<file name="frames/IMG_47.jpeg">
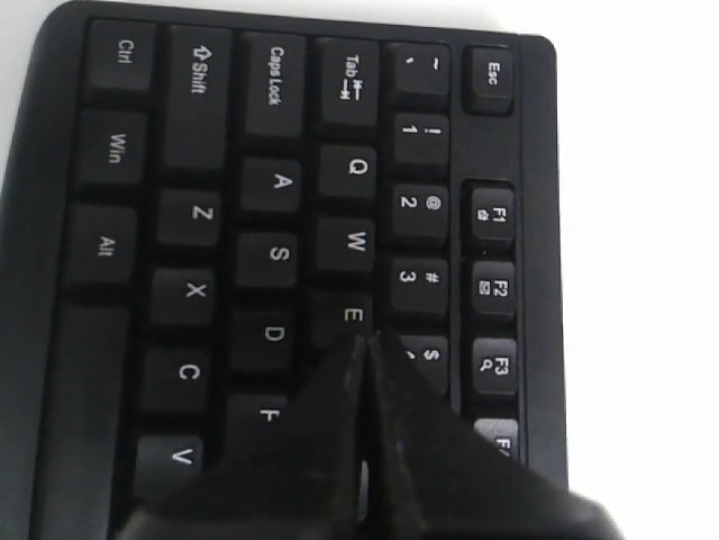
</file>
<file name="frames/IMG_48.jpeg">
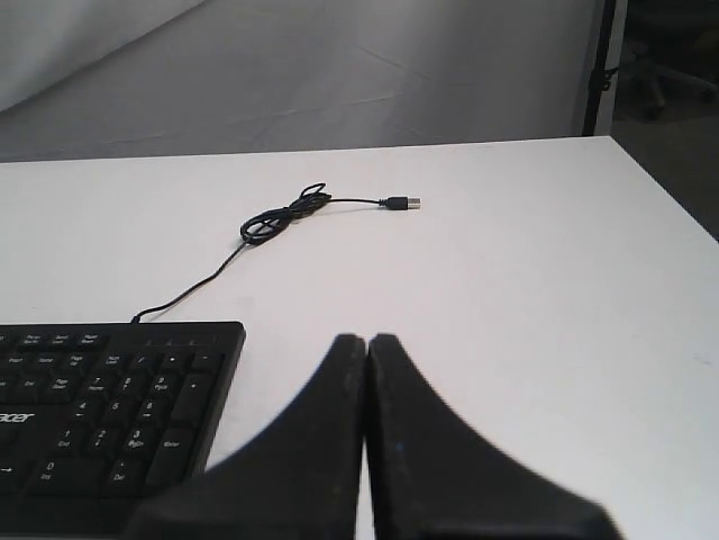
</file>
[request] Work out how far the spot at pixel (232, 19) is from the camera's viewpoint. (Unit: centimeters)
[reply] 105.5cm
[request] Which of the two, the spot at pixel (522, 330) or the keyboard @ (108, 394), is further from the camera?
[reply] the spot at pixel (522, 330)
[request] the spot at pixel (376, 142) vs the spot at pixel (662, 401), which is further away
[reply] the spot at pixel (376, 142)
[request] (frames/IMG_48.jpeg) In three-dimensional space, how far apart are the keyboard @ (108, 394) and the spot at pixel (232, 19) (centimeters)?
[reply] 89.6cm
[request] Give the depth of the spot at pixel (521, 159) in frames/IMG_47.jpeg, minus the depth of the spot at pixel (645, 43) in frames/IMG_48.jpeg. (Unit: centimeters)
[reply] -243.3cm
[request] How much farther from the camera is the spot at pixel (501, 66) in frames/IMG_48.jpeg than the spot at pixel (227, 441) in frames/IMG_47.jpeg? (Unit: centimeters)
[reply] 97.6cm
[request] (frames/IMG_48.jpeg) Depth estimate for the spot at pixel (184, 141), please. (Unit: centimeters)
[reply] 117.0cm
